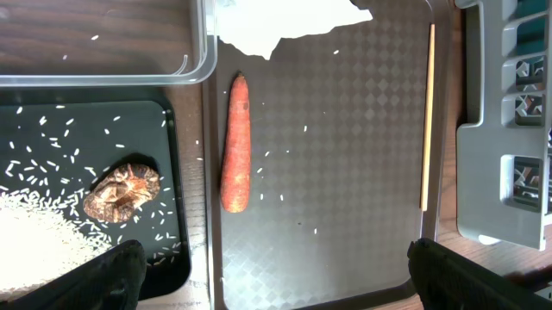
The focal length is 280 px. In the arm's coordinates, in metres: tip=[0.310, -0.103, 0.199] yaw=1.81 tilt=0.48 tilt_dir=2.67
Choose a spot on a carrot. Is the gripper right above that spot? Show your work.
Carrot: at (236, 167)
Going straight down, the gripper lands at: (215, 169)
Error right in the image: about 0.019 m
Error up in the image: about 0.005 m
Image right, in the arm's axes = (cos(yaw), sin(yaw)) = (cos(1.81), sin(1.81)) = (-0.237, 0.972)
Image up, in the arm's axes = (-sin(yaw), cos(yaw)) = (-0.972, -0.237)
Move = error right * image right + error up * image up = 0.019 * (-0.237, 0.972) + 0.005 * (-0.972, -0.237) = (-0.009, 0.017) m
Target = tip + move = (0.310, -0.103) + (-0.009, 0.017) = (0.301, -0.086) m
Length of the move = sqrt((-0.009)^2 + 0.017^2) = 0.019 m
Lined up (within 0.02 m)? 0.019 < 0.02, so yes
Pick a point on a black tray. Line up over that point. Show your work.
Black tray: at (307, 252)
Going straight down, the gripper lands at: (215, 169)
Error right in the image: about 0.106 m
Error up in the image: about -0.105 m
Image right, in the arm's axes = (cos(yaw), sin(yaw)) = (cos(1.81), sin(1.81)) = (-0.237, 0.972)
Image up, in the arm's axes = (-sin(yaw), cos(yaw)) = (-0.972, -0.237)
Move = error right * image right + error up * image up = 0.106 * (-0.237, 0.972) + (-0.105) * (-0.972, -0.237) = (0.077, 0.128) m
Target = tip + move = (0.310, -0.103) + (0.077, 0.128) = (0.387, 0.025) m
Length of the move = sqrt(0.077^2 + 0.128^2) = 0.149 m
Lined up to begin with (within 0.02 m)? 0.149 >= 0.02, so no
